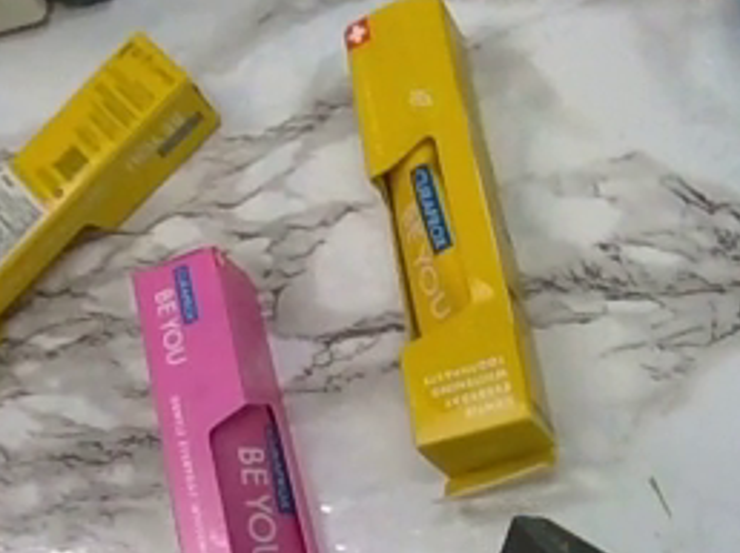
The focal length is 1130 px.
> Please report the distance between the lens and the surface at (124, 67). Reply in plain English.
The distance from the camera to the surface at (124, 67) is 44cm.
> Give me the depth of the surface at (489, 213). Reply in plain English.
The surface at (489, 213) is at a depth of 36cm.
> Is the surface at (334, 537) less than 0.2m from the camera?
no
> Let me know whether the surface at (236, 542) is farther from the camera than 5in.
yes
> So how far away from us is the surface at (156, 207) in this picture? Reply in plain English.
The surface at (156, 207) lies at roughly 45cm from the camera.
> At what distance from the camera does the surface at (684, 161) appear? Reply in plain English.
Measured from the camera, the surface at (684, 161) is 39cm away.
